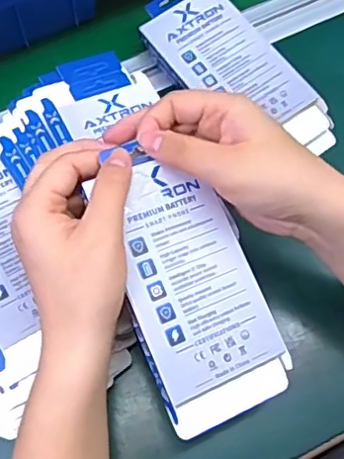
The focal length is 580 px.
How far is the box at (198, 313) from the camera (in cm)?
34.3
